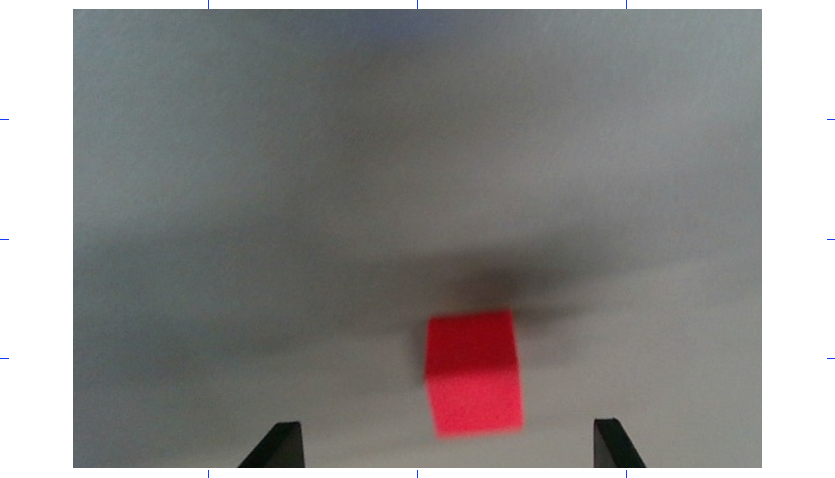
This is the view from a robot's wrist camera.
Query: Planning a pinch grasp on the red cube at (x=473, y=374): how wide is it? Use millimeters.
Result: Around 33 millimeters
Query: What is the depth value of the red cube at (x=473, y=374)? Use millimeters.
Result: Around 170 millimeters
